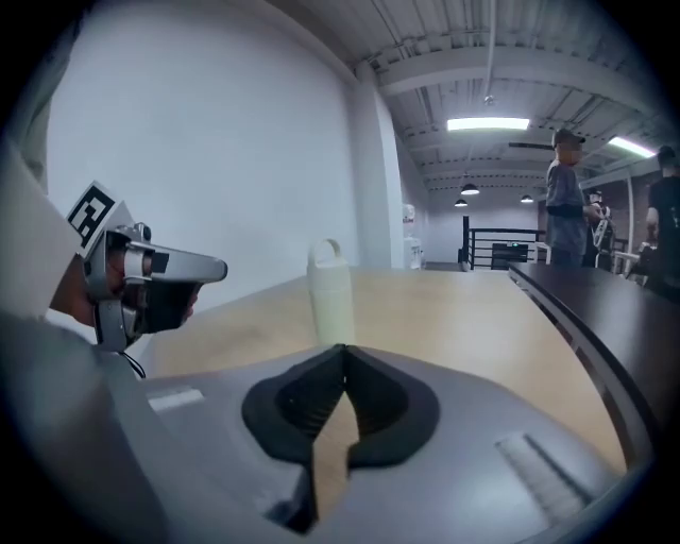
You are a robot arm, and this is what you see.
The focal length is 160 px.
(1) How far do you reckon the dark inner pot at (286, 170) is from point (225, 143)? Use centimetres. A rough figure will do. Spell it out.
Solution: no dark inner pot in view
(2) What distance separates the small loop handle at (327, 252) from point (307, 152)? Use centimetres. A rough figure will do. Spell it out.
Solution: sixty-four centimetres
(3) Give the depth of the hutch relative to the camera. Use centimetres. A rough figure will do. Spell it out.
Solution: can't see any hutch
